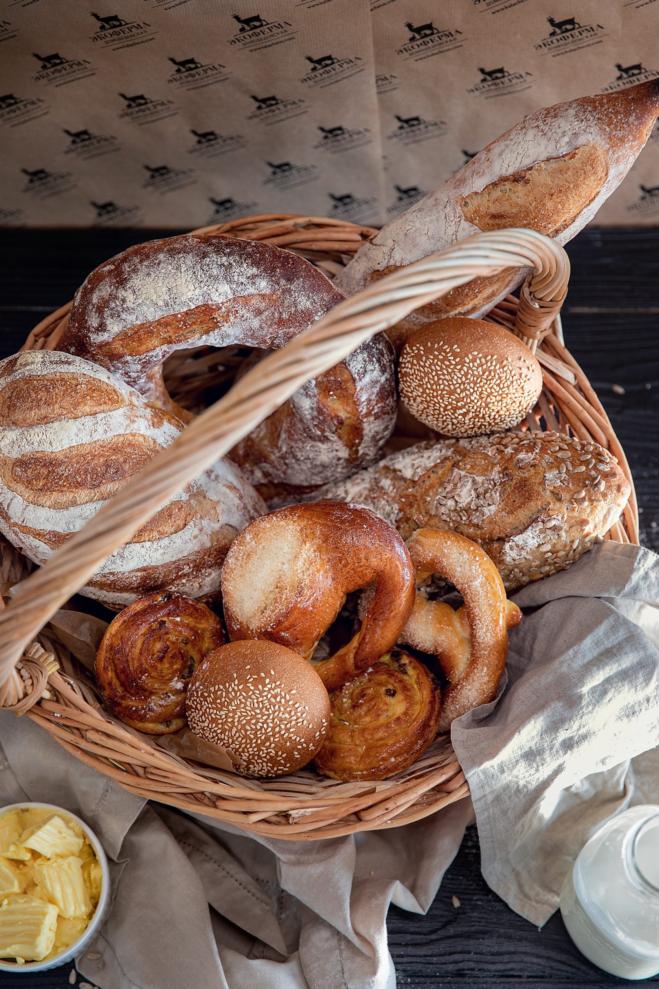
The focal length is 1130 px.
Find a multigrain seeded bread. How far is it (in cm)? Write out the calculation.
Pixel: (501, 497)
Opposite edges: (323, 489), (623, 506)
Span in pixels = sqrt((623 - 323)^2 + (506 - 489)^2) = 300 px
True span: about 20.4 cm
Depth = focal length * true span / span in pixels = 1130 * 20.4 / 300 = 76.8 cm
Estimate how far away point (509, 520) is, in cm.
75.9
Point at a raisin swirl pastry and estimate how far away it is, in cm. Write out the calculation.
Pixel: (155, 659)
Opposite edges: (126, 723), (184, 596)
Span in pixels = sqrt((184 - 126)^2 + (723 - 596)^2) = 140 px
True span: about 9.0 cm
Depth = focal length * true span / span in pixels = 1130 * 9.0 / 140 = 72.6 cm
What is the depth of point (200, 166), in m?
1.009
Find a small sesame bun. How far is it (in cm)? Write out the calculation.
Pixel: (468, 377)
Opposite edges: (399, 365), (541, 389)
Span in pixels = sqrt((541 - 399)^2 + (389 - 365)^2) = 144 px
True span: about 9.9 cm
Depth = focal length * true span / span in pixels = 1130 * 9.9 / 144 = 77.7 cm
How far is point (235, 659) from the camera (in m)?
0.696
